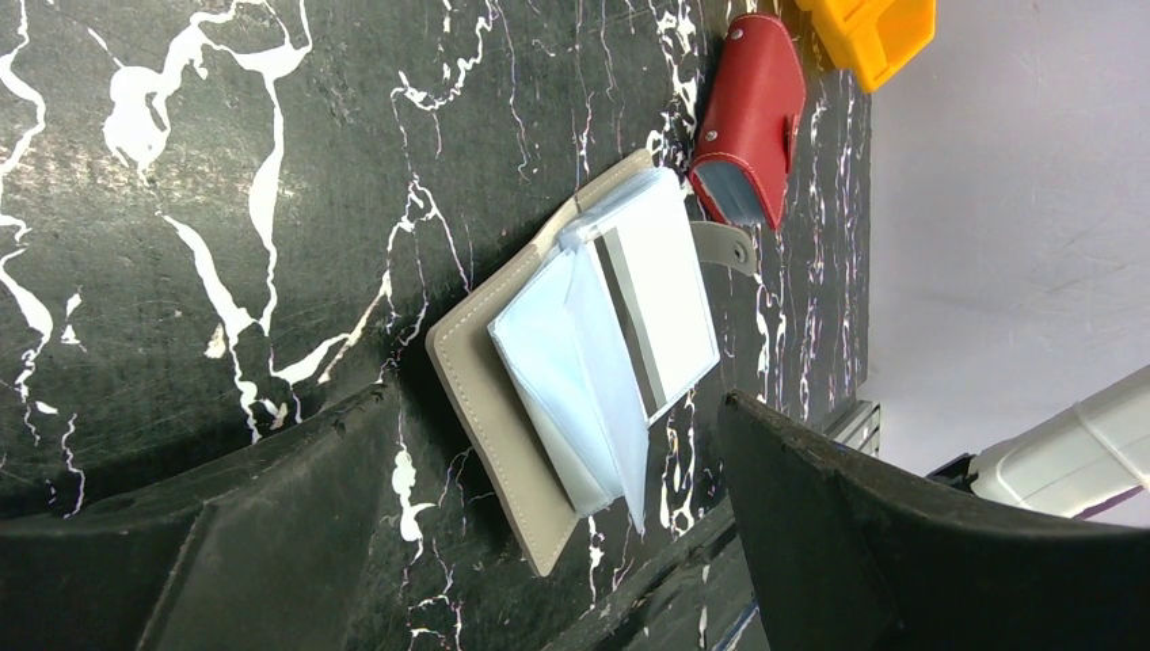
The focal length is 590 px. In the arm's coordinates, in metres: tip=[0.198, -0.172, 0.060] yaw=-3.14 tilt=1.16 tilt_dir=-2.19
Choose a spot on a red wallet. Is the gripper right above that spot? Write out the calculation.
Red wallet: at (749, 132)
Going straight down, the gripper lands at: (456, 389)
Gap right in the image ≈ 0.184 m
Gap up in the image ≈ 0.117 m
Image right, in the arm's axes = (cos(yaw), sin(yaw)) = (cos(-3.14), sin(-3.14)) = (-1.000, -0.002)
Image up, in the arm's axes = (-sin(yaw), cos(yaw)) = (0.002, -1.000)
Move = gap right * image right + gap up * image up = 0.184 * (-1.000, -0.002) + 0.117 * (0.002, -1.000) = (-0.184, -0.117) m
New position = tip + move = (0.198, -0.172) + (-0.184, -0.117) = (0.014, -0.289) m
Length of the move = sqrt((-0.184)^2 + (-0.117)^2) = 0.218 m
Lined up (within 0.02 m)? 0.218 >= 0.02, so no
